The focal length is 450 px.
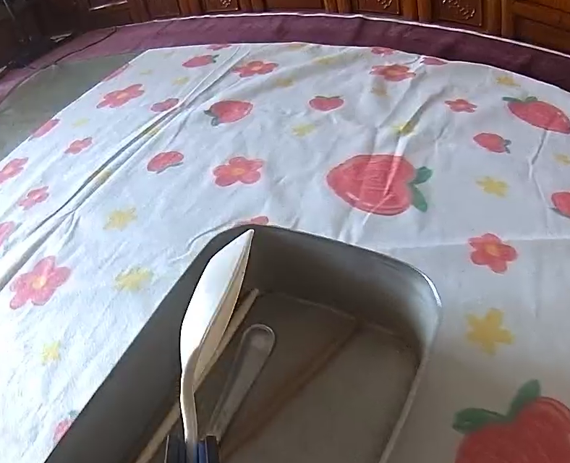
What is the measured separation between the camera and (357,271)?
224 millimetres

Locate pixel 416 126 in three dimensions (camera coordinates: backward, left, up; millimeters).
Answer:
(-404, -126, 102)

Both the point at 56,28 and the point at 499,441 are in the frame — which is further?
the point at 56,28

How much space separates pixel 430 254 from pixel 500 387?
10.0 cm

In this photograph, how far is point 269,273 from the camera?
255mm

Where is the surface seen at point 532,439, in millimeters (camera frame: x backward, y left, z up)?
(-186, -134, -94)

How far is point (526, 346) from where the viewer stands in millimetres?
227

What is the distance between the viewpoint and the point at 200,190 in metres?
0.362

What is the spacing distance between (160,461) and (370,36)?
3.195ft

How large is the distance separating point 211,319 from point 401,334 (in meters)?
0.132

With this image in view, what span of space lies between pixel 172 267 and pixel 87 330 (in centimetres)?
7.2

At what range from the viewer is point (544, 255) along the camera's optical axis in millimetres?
276

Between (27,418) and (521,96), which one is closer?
(27,418)

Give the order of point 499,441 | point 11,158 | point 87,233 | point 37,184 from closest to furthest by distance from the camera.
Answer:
point 499,441 < point 87,233 < point 37,184 < point 11,158

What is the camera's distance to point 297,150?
0.389m

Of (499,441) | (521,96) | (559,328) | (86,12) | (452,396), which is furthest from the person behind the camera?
(86,12)

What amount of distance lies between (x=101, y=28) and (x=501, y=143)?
1574mm

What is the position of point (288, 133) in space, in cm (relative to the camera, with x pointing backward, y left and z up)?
(-41.3, -0.6, 9.2)

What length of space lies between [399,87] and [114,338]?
1.285 ft

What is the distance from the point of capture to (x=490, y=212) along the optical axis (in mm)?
311

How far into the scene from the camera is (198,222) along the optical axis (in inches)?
13.01

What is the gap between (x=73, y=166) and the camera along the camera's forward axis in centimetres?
43.4

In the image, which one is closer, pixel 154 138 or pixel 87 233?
pixel 87 233
